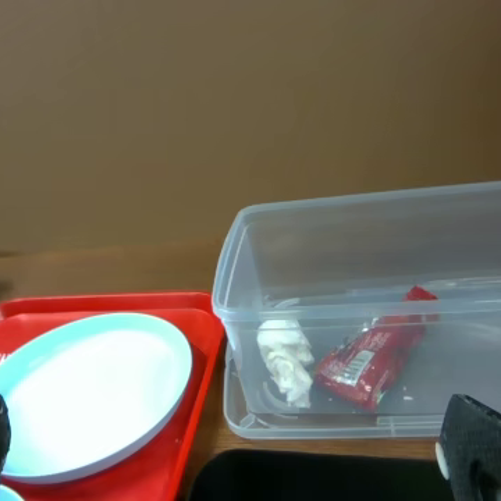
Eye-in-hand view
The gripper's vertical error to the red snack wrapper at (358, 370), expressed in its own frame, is 11.8cm down.
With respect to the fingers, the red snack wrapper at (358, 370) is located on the right.
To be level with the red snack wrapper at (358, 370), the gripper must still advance 15.7cm.
